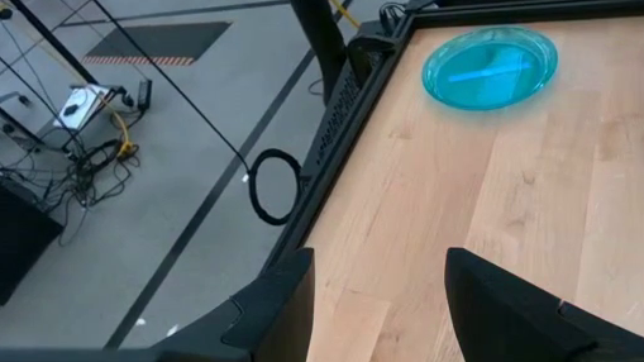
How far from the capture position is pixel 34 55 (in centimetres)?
373.7

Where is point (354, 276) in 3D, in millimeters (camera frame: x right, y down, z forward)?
(31, 90, 382)

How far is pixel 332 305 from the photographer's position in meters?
0.371

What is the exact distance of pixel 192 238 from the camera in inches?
69.90

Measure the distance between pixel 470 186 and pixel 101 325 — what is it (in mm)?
1706

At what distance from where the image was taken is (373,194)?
43.9 cm

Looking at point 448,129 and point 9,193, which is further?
point 9,193

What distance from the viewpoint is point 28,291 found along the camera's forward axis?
6.402 ft

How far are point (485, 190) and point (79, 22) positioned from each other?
195.98 inches

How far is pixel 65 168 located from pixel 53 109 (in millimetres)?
668

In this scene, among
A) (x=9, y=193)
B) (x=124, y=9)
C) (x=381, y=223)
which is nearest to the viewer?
(x=381, y=223)

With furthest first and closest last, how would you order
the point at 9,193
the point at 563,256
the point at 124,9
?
the point at 124,9
the point at 9,193
the point at 563,256

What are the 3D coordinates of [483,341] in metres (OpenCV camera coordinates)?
(0.033, 0.033, 0.081)

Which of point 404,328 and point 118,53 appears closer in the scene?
point 404,328

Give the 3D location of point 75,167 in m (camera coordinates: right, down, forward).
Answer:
(-1.403, -0.072, 2.411)

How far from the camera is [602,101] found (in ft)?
1.334

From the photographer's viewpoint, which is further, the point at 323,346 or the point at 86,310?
the point at 86,310

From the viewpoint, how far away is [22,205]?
202.3cm

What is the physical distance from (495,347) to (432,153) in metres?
0.385

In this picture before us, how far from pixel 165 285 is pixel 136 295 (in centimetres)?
13.8

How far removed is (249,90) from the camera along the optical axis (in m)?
2.390

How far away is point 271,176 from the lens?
1.806 meters

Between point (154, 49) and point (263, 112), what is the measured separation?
5.085ft
